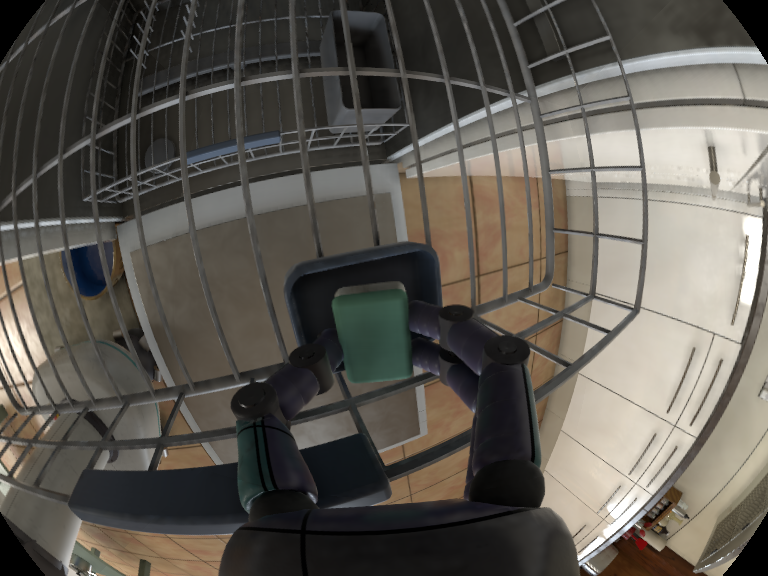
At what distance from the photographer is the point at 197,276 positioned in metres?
0.41

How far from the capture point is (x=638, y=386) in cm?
65.9

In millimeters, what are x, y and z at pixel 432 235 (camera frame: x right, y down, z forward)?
(138, -149, 741)

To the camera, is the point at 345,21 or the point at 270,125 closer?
the point at 345,21

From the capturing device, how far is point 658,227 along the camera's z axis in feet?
1.73

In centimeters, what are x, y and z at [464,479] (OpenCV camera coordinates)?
(43.9, 104.4, 115.5)

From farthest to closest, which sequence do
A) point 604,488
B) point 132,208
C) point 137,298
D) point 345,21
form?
1. point 604,488
2. point 137,298
3. point 132,208
4. point 345,21

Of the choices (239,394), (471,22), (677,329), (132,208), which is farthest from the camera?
(677,329)

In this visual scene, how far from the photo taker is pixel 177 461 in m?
0.60

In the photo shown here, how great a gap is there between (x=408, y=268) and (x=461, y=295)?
28.68 inches

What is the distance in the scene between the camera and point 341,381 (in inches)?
4.65

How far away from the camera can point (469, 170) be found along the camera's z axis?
17.63 inches

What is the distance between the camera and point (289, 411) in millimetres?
63

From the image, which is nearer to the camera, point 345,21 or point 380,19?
point 345,21

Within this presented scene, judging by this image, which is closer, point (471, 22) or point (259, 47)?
point (471, 22)

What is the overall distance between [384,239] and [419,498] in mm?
1298

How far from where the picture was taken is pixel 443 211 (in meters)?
0.74

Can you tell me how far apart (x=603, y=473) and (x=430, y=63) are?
1680 millimetres

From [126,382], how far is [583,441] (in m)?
1.73

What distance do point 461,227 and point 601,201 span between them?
1.933 ft

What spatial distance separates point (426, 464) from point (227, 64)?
1.920 feet

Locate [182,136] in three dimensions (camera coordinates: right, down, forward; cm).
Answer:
(-9.6, -7.2, 8.7)

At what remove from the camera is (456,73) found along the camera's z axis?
0.803 ft
